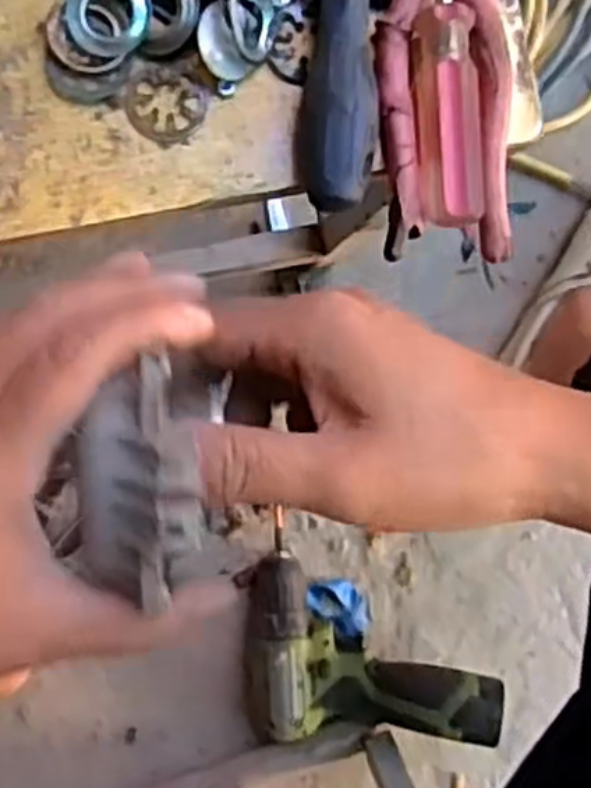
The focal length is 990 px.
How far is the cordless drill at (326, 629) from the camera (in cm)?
78.5
